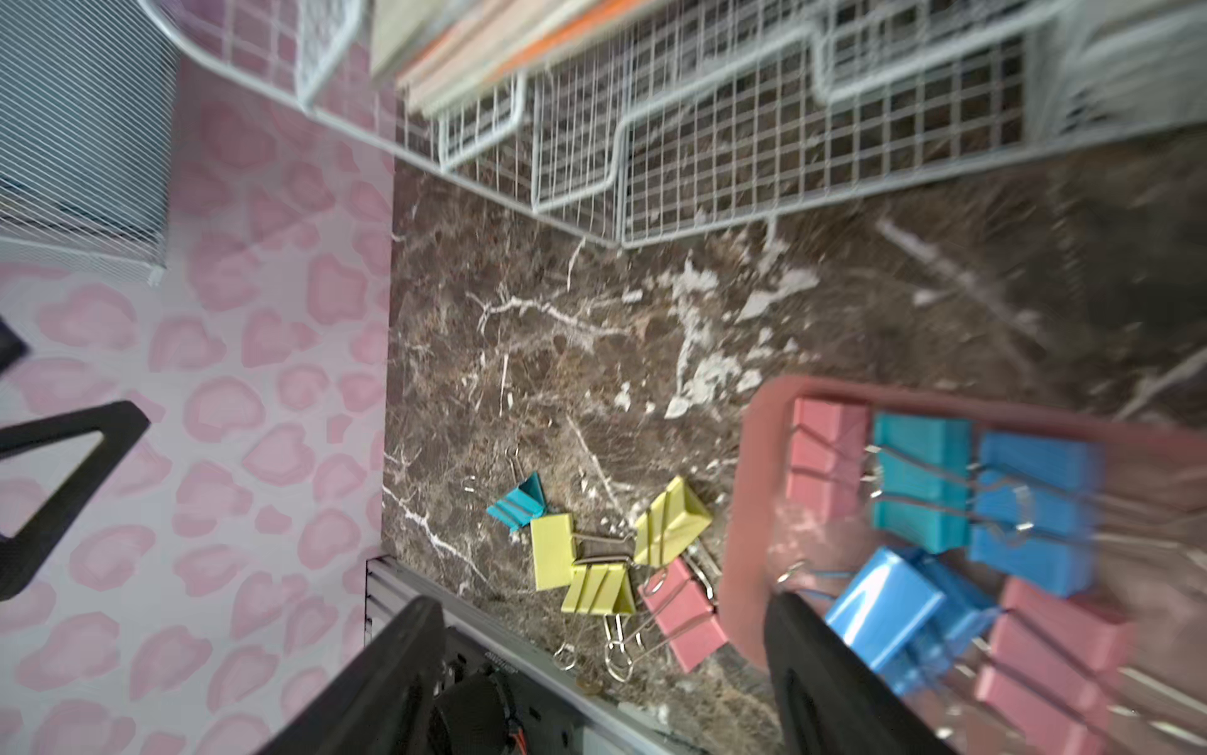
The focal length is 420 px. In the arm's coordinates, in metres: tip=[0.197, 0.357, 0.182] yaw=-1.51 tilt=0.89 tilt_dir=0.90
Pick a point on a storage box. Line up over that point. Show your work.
Storage box: pixel (750, 457)
Where the gripper would land: (812, 512)
Offset right in the picture ≈ -0.037 m
Offset up in the picture ≈ 0.021 m
Picture right, in the arm's axes = (cos(yaw), sin(yaw)) = (cos(-1.51), sin(-1.51)) = (0.061, -0.998)
Picture up, in the arm's axes = (-sin(yaw), cos(yaw)) = (0.998, 0.061)
Move = offset right · picture right + offset up · picture up = -0.037 · (0.061, -0.998) + 0.021 · (0.998, 0.061) = (0.019, 0.038) m
New position = tip + move = (0.197, 0.357) + (0.019, 0.038) = (0.216, 0.395) m
Distance to move = √(0.019² + 0.038²) = 0.042 m
Lined up already (within 0.02 m)? 0.042 ≥ 0.02, so no
